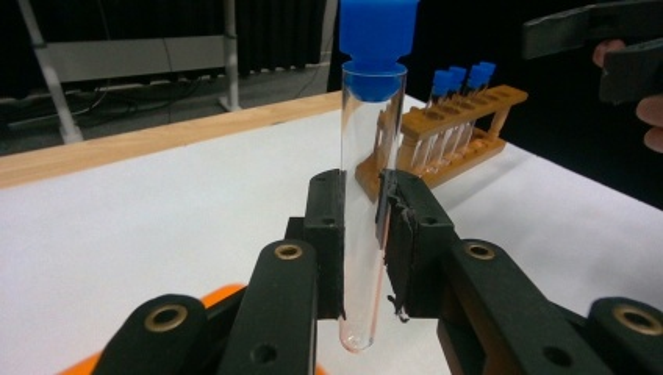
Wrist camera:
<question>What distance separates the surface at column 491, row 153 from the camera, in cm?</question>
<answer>~45.8 centimeters</answer>
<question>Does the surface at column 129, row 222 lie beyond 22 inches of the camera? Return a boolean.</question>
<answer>false</answer>
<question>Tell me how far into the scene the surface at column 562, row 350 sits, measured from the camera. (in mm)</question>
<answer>~49 millimeters</answer>
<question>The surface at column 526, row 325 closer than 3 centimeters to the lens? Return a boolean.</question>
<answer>false</answer>
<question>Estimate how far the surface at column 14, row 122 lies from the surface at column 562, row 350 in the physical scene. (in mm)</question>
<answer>~2101 millimeters</answer>
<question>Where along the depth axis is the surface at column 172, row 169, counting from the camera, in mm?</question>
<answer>~348 millimeters</answer>
